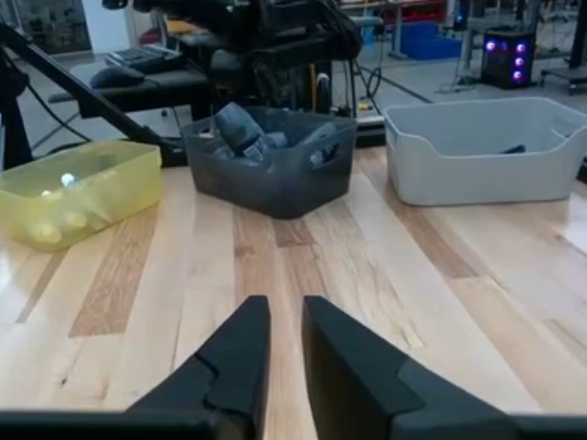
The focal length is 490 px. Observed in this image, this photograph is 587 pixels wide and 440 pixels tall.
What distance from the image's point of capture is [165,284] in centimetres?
43.0

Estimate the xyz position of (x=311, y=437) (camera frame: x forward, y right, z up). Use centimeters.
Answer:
(27.7, 1.0, -12.5)

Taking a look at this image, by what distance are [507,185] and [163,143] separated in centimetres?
46.5

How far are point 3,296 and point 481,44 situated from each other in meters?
5.381

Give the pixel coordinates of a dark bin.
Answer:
(269, 172)

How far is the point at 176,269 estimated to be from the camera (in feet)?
1.490

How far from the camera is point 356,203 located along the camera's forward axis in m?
0.574

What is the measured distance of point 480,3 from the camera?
504.5 centimetres

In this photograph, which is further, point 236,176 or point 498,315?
point 236,176

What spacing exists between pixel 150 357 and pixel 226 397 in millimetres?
306

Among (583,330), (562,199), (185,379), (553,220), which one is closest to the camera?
(185,379)

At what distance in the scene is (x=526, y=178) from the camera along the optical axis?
535 millimetres

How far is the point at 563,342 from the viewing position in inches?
13.64

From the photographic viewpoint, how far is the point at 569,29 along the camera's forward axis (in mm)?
4800

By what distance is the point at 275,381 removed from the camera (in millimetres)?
318

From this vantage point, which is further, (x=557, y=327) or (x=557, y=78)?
(x=557, y=78)

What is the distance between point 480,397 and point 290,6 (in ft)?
1.889

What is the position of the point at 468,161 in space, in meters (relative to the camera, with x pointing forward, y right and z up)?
(0.525, 0.178, 0.060)
